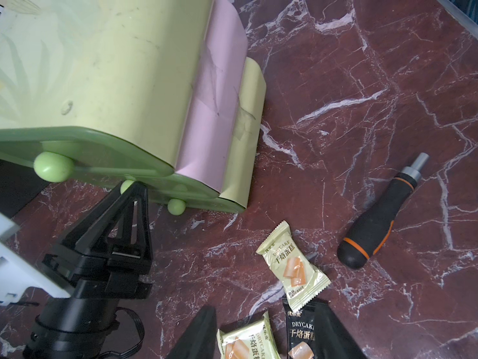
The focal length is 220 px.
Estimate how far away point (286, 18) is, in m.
0.41
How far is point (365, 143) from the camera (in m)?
0.30
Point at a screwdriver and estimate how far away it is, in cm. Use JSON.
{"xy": [364, 239], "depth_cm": 23.6}
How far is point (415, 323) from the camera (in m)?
0.23
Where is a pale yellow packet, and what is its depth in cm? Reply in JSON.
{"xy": [304, 280], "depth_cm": 25.7}
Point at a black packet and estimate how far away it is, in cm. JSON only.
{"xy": [300, 320], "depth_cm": 25.2}
